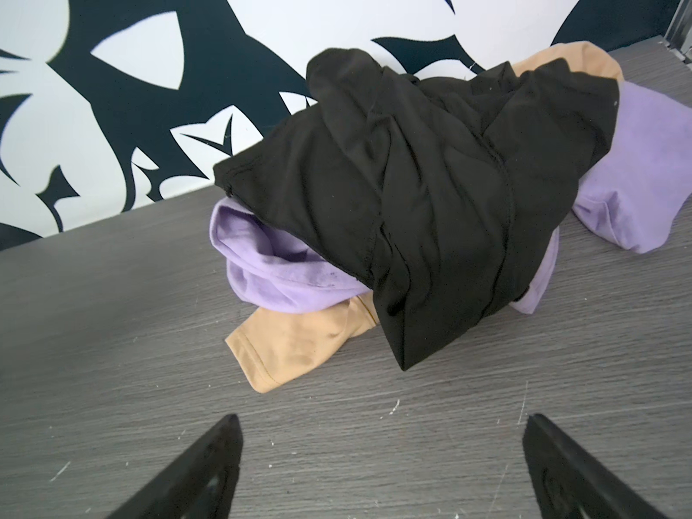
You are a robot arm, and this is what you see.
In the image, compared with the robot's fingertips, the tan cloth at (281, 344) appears higher.
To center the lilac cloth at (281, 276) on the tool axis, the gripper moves 0.084 meters left and 0.030 meters down.
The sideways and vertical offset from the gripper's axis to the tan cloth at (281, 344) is 0.093 meters left and 0.094 meters down.
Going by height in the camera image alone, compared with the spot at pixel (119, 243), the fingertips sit lower.
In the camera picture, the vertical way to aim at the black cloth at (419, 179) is up.
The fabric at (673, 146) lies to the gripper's right.
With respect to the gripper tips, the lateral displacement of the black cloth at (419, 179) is 0.027 meters right.
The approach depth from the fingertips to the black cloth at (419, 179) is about 0.156 meters.
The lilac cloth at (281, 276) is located 0.172 meters from the end effector's fingertips.
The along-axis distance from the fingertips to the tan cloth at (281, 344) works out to 0.143 meters.
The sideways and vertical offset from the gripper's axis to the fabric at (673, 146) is 0.241 meters right and 0.059 meters up.
